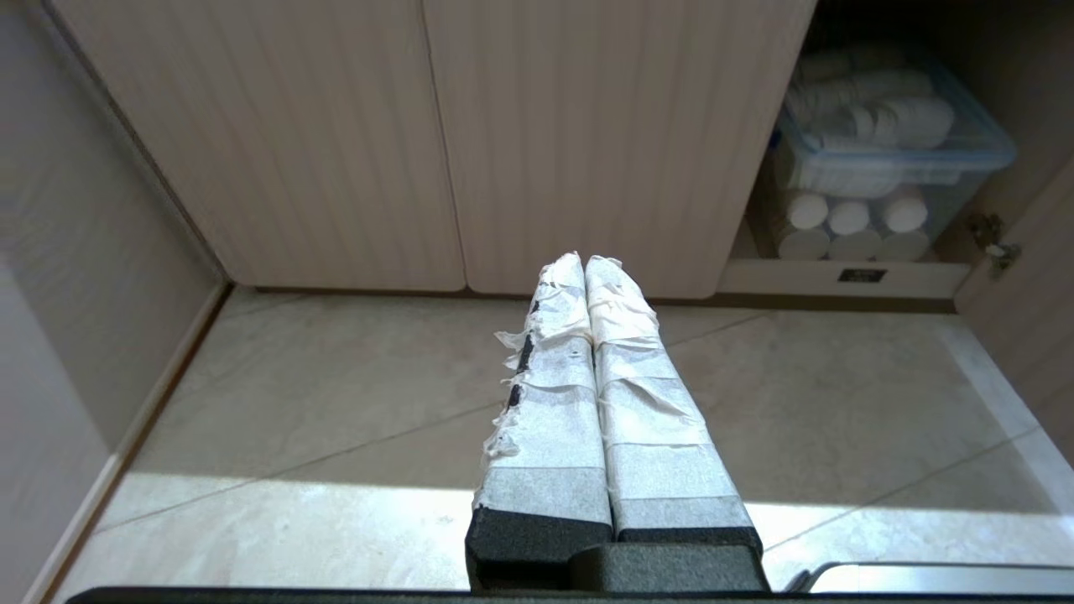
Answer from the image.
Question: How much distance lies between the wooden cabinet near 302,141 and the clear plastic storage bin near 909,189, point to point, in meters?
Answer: approx 0.882 meters

